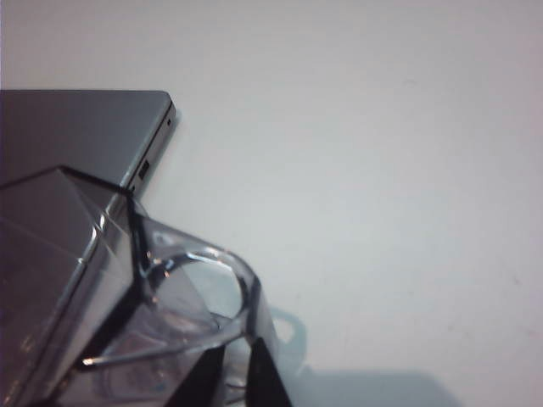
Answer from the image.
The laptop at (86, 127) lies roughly nine inches from the fingertips.
